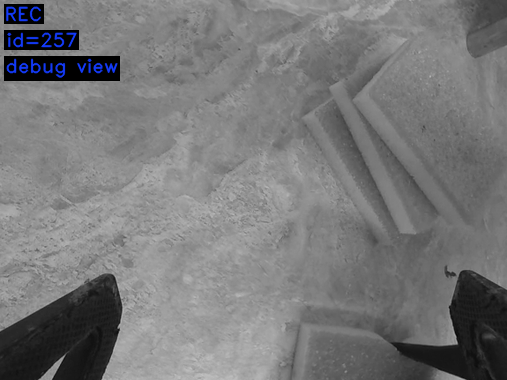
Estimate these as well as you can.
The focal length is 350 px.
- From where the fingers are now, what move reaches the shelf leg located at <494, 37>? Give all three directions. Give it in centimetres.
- 19.6 centimetres right; 3.8 centimetres up; 27.2 centimetres forward
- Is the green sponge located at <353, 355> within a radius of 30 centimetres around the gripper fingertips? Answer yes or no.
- Yes
